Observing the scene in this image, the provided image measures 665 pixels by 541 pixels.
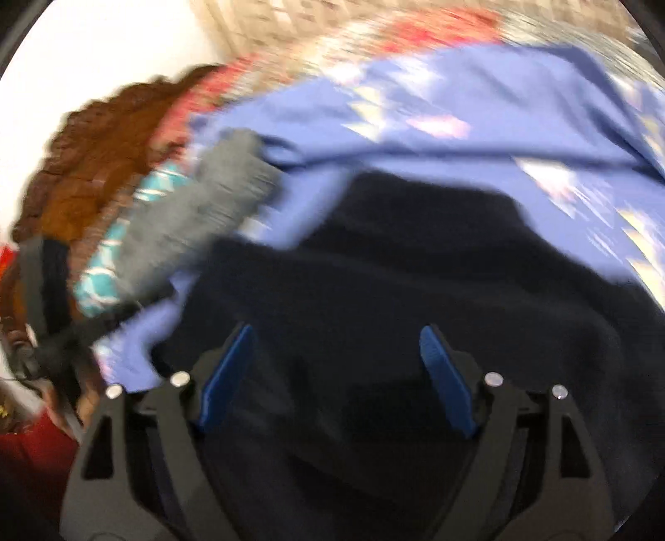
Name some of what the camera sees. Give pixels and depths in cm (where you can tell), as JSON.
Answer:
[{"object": "carved wooden headboard", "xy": [96, 167]}, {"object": "fleece", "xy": [415, 259], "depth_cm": 21.7}]

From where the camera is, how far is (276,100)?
515 millimetres

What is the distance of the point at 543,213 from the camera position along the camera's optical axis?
0.752ft

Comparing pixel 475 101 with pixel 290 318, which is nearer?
pixel 290 318

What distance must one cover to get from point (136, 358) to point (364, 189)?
1.602 feet

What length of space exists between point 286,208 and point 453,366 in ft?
1.244

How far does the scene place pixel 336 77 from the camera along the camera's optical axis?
431mm

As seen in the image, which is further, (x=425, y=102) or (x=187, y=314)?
(x=425, y=102)

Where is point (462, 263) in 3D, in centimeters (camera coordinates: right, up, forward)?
(10.7, 0.2, 19.7)

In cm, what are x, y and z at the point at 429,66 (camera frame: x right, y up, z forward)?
(16.6, 35.4, 33.0)

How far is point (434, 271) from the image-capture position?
206mm

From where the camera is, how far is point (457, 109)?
0.321 meters

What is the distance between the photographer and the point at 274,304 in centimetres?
24.4

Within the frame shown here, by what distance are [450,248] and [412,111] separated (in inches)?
11.49

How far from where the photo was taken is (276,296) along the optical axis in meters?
0.248

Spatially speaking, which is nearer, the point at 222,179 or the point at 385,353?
the point at 385,353

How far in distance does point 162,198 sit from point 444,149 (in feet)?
2.085

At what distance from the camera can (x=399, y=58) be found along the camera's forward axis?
14.16 inches
